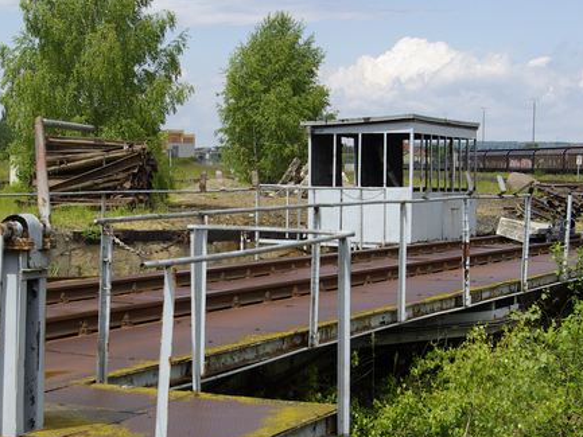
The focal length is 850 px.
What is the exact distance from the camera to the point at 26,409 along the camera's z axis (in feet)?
17.0

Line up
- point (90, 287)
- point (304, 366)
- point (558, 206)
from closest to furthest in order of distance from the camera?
point (304, 366)
point (90, 287)
point (558, 206)

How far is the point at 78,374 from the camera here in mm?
6944

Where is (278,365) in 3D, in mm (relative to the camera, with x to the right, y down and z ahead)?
(-137, 1481, 8545)

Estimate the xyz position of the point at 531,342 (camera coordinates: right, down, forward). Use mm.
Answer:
(2719, 1409, 9751)

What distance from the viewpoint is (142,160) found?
24110 mm

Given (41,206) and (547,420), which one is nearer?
(41,206)

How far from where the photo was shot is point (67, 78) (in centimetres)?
3050

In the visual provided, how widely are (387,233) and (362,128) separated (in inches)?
93.2

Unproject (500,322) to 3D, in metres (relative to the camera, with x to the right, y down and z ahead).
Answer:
(2.92, 1.45, 12.01)

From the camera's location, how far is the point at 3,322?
5.05 metres

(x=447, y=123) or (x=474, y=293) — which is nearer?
(x=474, y=293)

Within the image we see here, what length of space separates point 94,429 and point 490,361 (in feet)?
14.3

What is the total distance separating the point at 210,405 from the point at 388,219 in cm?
1285

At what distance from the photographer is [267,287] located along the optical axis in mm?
10923

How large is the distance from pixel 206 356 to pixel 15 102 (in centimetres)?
2529

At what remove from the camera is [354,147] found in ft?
62.8

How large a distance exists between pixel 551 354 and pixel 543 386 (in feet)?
3.18

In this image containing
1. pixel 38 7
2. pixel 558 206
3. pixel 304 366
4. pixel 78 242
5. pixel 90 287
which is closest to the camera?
pixel 304 366

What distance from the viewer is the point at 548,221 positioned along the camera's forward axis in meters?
24.3

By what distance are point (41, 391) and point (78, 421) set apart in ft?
1.29

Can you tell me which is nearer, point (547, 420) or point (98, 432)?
point (98, 432)

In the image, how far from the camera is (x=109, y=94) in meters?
30.4
